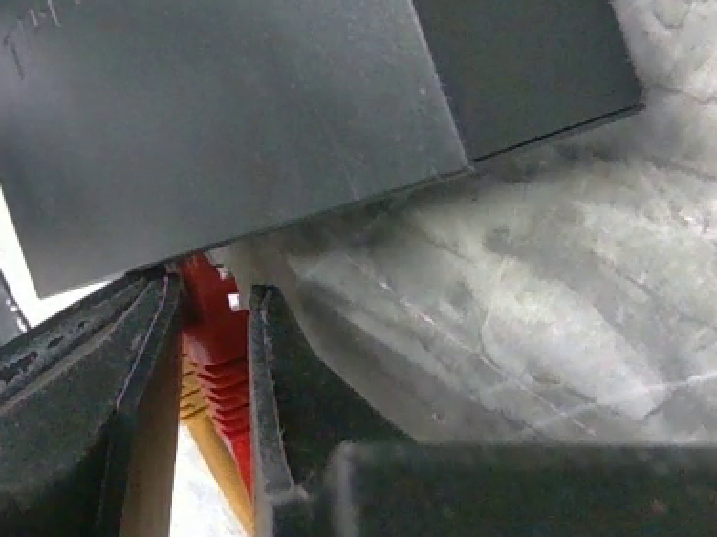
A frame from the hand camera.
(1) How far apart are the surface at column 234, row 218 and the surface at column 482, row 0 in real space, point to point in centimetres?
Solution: About 4.7 cm.
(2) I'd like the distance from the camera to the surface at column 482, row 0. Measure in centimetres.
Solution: About 7.5 cm.
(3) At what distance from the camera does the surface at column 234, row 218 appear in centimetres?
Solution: About 10.9 cm.
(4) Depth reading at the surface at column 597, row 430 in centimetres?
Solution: About 10.6 cm.
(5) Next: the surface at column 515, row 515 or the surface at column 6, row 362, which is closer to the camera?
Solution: The surface at column 515, row 515.
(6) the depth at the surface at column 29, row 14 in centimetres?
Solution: About 14.5 cm.
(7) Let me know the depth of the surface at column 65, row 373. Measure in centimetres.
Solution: About 9.7 cm.
